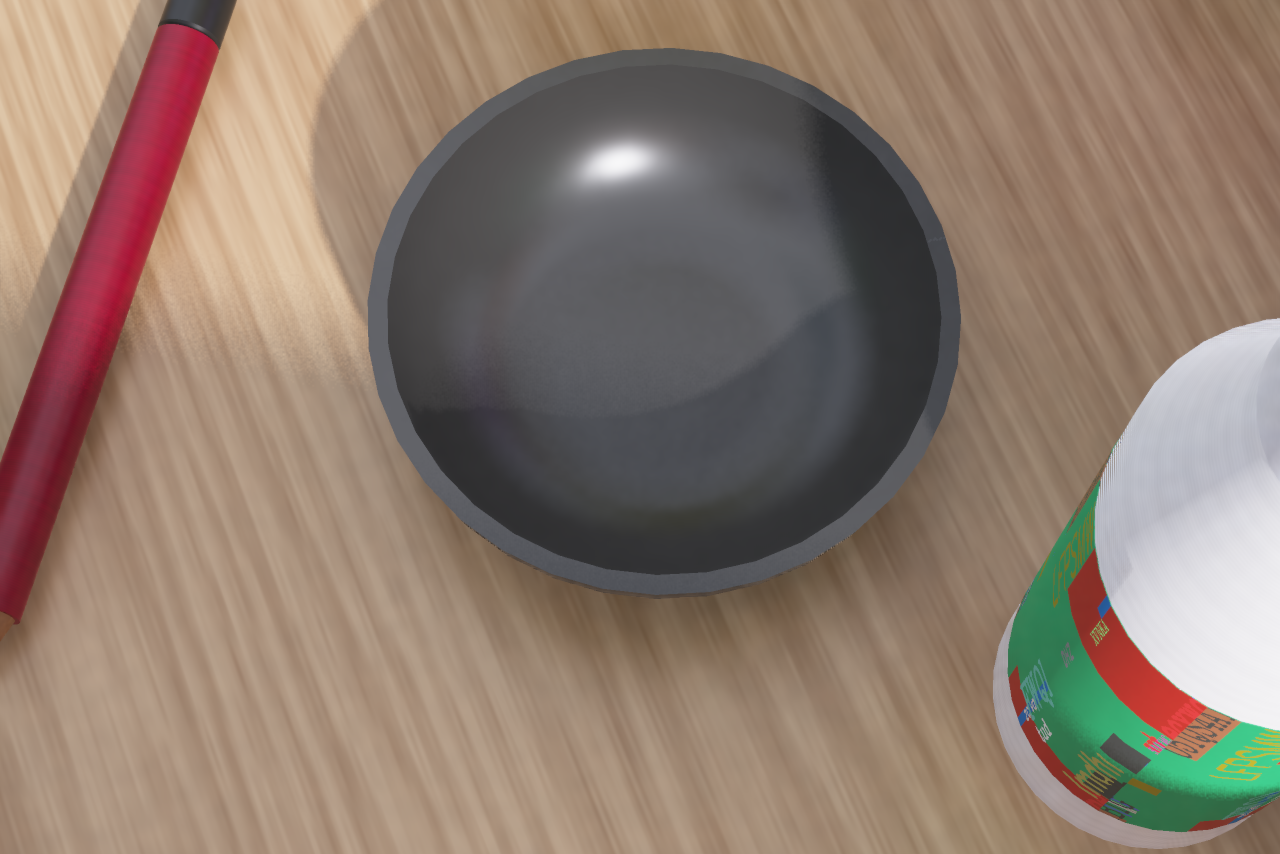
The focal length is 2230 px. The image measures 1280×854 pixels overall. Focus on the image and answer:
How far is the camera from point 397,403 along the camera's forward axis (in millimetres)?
333

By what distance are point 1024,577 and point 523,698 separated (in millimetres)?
81

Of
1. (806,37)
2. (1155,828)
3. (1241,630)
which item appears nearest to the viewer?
(1241,630)

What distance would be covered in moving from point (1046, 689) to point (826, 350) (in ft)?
0.248

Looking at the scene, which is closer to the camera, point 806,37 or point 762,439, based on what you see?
point 762,439

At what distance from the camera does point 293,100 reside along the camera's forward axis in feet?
1.246

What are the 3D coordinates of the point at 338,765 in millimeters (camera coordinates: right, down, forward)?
(-46, 52, 340)

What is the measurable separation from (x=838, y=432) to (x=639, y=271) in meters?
0.043

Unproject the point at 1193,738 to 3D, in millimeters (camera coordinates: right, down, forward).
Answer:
(68, 38, 275)

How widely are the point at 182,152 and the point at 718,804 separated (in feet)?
0.455

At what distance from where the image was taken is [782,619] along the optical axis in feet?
1.144

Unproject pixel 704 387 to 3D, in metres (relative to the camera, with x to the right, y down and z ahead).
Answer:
(0.010, -0.006, 0.358)

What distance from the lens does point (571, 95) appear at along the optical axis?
1.167 ft

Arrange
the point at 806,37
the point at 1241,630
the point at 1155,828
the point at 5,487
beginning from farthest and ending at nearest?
the point at 806,37 > the point at 5,487 > the point at 1155,828 > the point at 1241,630

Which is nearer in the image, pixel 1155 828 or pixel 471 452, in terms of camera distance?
pixel 1155 828

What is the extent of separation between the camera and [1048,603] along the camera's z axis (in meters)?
0.299

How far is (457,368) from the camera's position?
354 mm

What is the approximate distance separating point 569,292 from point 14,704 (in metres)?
0.108

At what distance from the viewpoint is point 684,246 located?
1.202 feet

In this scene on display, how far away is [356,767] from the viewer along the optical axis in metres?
0.340

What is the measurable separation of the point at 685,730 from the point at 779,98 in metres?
0.100

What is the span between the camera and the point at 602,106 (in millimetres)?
359

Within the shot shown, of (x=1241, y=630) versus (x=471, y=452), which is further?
(x=471, y=452)
